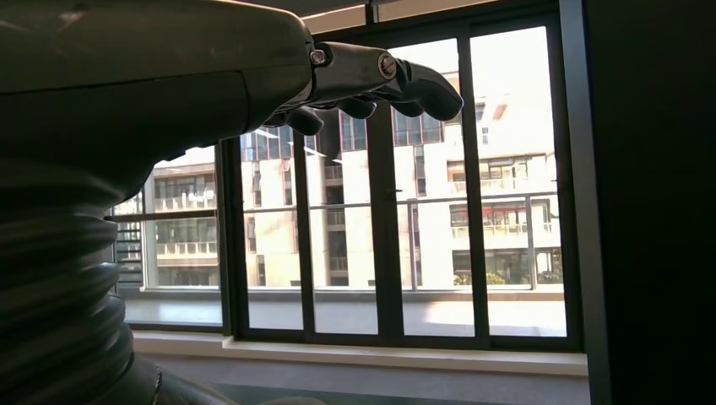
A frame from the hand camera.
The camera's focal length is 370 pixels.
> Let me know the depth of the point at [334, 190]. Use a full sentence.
In this image, the depth of the point at [334, 190] is roughly 2.467m.
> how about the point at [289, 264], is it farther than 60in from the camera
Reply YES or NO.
YES
